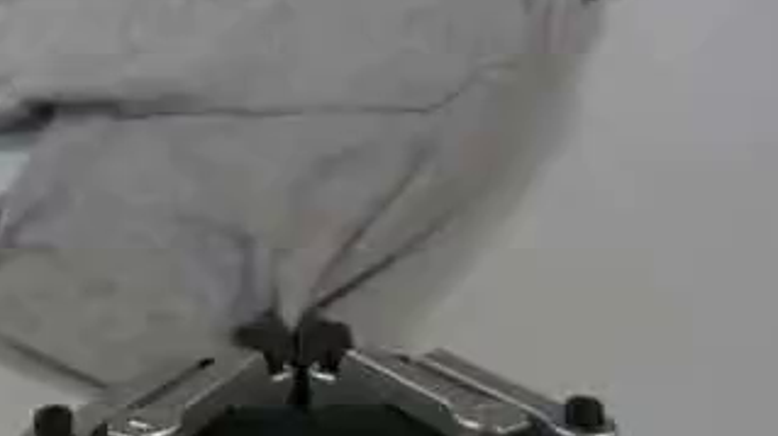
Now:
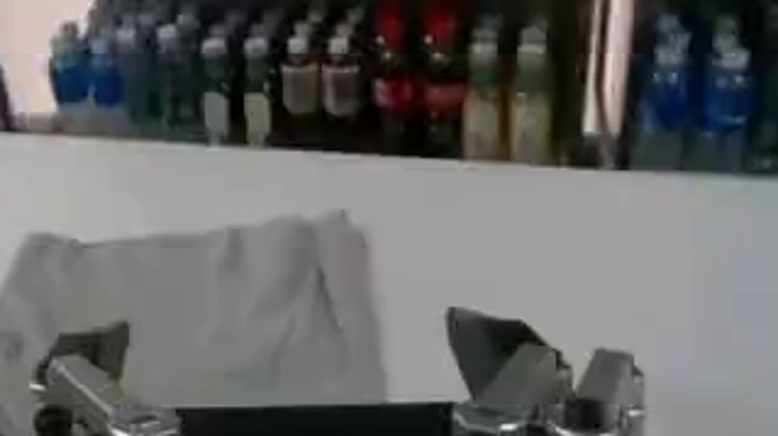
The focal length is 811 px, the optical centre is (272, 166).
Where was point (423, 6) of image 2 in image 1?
out of view
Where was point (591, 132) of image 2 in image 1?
out of view
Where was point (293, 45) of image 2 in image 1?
out of view
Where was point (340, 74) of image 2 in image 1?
out of view
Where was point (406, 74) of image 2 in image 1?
out of view
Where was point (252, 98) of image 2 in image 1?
out of view
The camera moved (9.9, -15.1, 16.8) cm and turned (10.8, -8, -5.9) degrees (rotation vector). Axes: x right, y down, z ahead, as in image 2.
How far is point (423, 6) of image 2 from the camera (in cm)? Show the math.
In image 1: out of view, so can't triangulate
Estimated depth ≈ 129.3 cm
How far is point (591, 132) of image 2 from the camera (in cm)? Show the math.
In image 1: out of view, so can't triangulate
Estimated depth ≈ 110.5 cm
